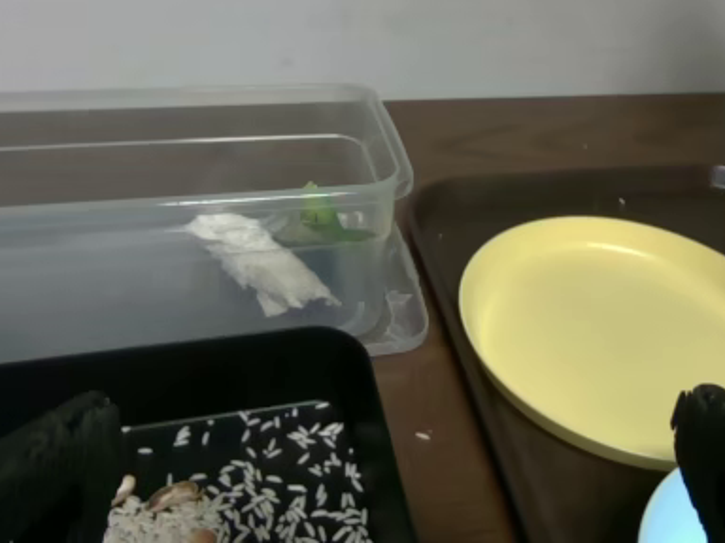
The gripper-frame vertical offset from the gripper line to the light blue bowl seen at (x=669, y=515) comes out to twelve centimetres down.
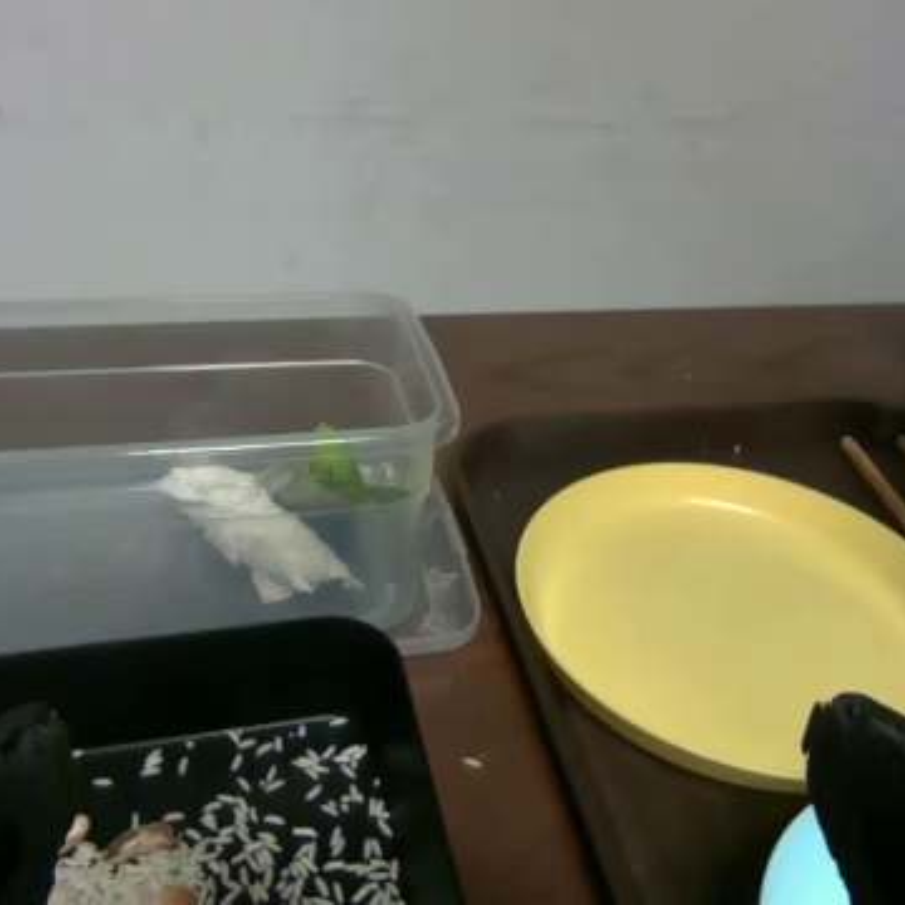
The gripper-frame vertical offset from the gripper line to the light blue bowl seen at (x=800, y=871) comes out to twelve centimetres down.
